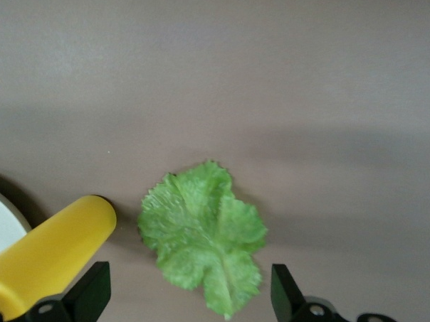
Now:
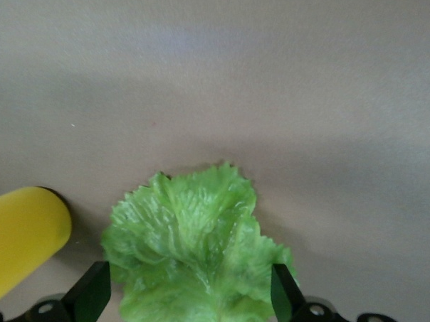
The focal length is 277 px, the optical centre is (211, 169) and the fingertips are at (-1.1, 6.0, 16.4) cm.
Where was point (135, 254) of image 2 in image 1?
[161, 227]
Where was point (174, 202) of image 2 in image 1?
[180, 189]
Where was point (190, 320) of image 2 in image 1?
[203, 262]
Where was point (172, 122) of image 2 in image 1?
[171, 140]
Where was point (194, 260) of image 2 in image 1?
[199, 225]
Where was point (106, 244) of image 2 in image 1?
[141, 224]
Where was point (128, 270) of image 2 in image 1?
[158, 239]
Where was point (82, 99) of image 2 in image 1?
[112, 134]
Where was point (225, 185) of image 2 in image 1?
[210, 174]
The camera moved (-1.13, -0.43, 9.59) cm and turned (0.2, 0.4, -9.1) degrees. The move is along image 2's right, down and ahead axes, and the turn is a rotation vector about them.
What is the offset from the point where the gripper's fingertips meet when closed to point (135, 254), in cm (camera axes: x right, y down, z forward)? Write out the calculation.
In image 1: (161, 227)
Lens distortion: small
Without the rotation = (161, 227) rotated by (-0.2, -0.4, 9.1) degrees = (150, 219)
Shift in y = 219 − 254 = -35 px
Pixels from centre = 219 − 169 = 50 px
Depth = (focal length × move down − pixels from centre × move ahead) / shift = (277 × (-0.43) − 50 × 9.59) / (-35) = (-119.11 − 479.5) / (-35) = -598.61 / (-35) = 17.1 cm
Right of the camera = (x − centre x) × depth / focal length = (135 − 211) × 17.1 / 277 = -4.7 cm
Down from the camera = (y − centre y) × depth / focal length = (254 − 169) × 17.1 / 277 = 5.2 cm
Offset = (right, down, depth) − fingertips = (-4.7, 5.2, 17.1) − (-1.1, 6.0, 16.4) = (-3.6, -0.8, 0.7) cm
Between the fingers? maybe
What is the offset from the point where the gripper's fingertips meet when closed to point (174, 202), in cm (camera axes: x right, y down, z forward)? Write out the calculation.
In image 1: (180, 189)
Lens distortion: small
Without the rotation = (180, 189) rotated by (-0.2, -0.4, 9.1) degrees = (175, 185)
Shift in y = 185 − 202 = -17 px
Pixels from centre = 185 − 169 = 16 px
Depth = (focal length × move down − pixels from centre × move ahead) / shift = (277 × (-0.43) − 16 × 9.59) / (-17) = (-119.11 − 153.44) / (-17) = -272.55 / (-17) = 16.0 cm
Right of the camera = (x − centre x) × depth / focal length = (174 − 211) × 16.0 / 277 = -2.1 cm
Down from the camera = (y − centre y) × depth / focal length = (202 − 169) × 16.0 / 277 = 1.9 cm
Offset = (right, down, depth) − fingertips = (-2.1, 1.9, 16.0) − (-1.1, 6.0, 16.4) = (-1.0, -4.1, -0.4) cm
Between the fingers? no
